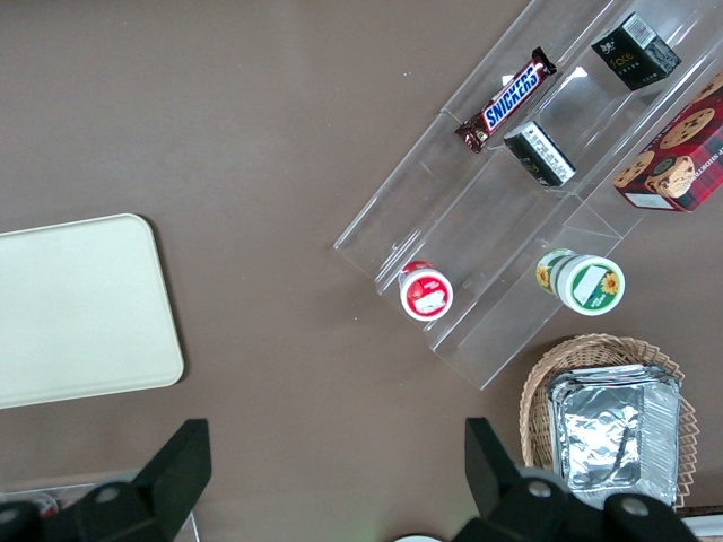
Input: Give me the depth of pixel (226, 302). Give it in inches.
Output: Roughly 25.1 inches.
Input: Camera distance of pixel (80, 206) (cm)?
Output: Estimated at 61.6 centimeters.
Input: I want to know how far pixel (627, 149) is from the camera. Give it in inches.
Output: Somewhere near 20.7 inches.
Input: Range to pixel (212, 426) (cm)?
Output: 67.0 centimeters.
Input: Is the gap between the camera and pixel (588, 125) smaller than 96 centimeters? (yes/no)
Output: yes
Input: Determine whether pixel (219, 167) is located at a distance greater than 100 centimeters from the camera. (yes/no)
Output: no
